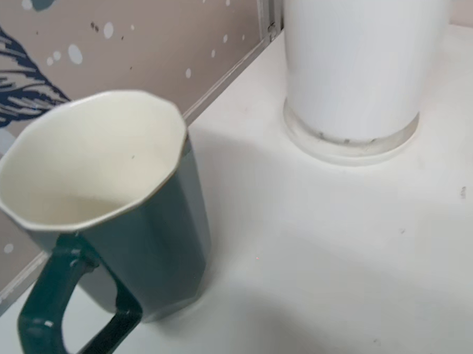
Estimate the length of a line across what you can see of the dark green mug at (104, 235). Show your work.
Actual size ≈ 11.4 cm
Opposite edges: (79, 100), (124, 337)
Size in the image = sqrt((124 - 79)^2 + (337 - 100)^2) = 241 px
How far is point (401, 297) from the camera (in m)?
0.217
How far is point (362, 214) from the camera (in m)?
0.259
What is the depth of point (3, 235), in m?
0.278
